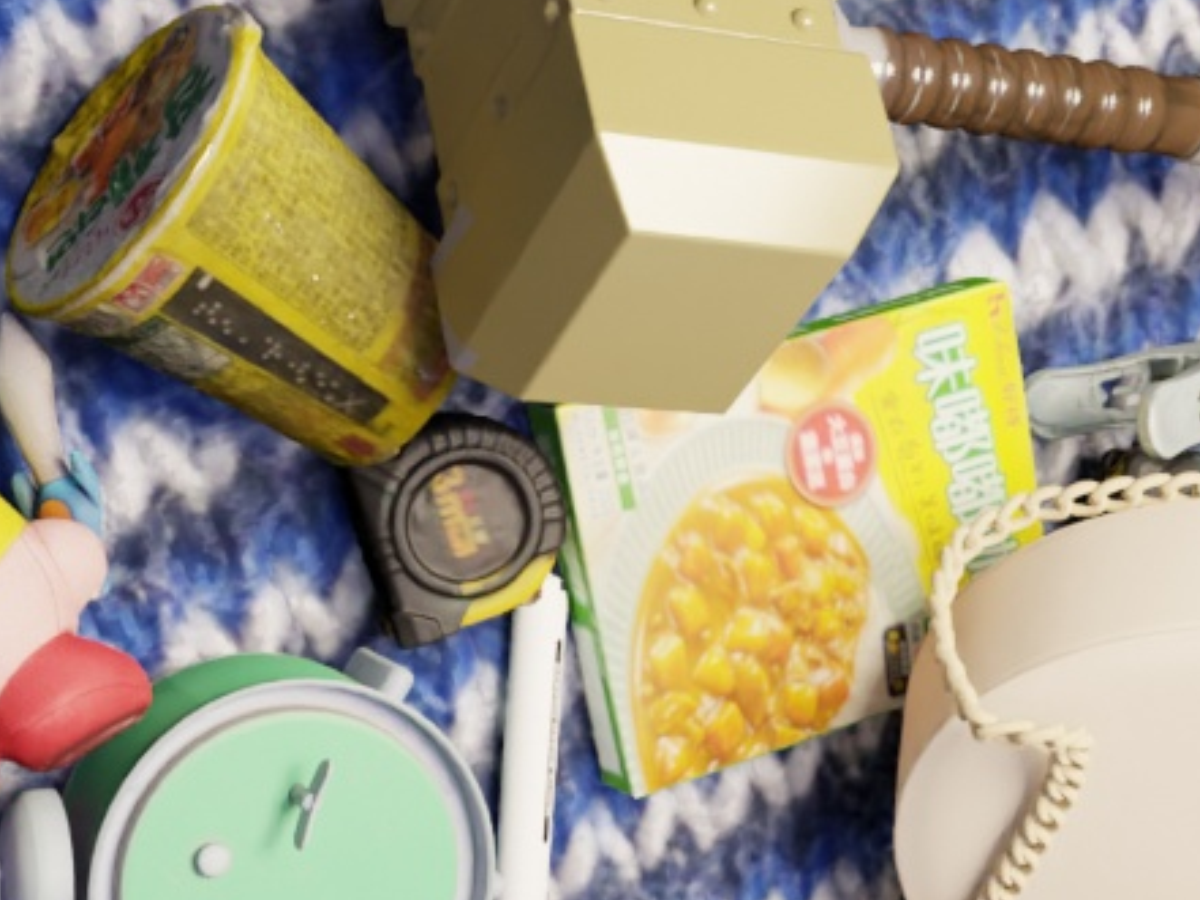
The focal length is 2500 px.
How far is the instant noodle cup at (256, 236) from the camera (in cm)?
69.7
